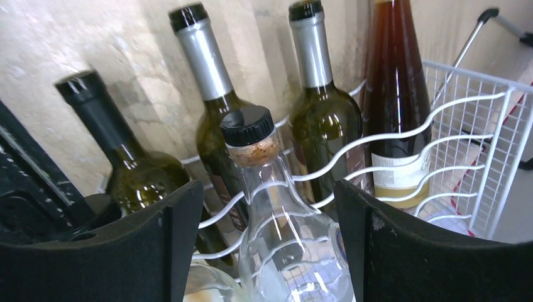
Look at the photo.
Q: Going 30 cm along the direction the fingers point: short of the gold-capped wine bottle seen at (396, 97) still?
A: No
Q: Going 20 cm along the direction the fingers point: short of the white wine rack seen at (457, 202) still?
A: No
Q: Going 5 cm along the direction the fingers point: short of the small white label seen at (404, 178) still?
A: Yes
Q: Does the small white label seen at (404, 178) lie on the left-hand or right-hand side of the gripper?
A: Right
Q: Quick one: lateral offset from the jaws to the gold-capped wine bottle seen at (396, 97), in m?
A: 0.130 m to the right
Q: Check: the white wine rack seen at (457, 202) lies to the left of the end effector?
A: No
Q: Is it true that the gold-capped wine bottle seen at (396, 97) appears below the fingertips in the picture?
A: No
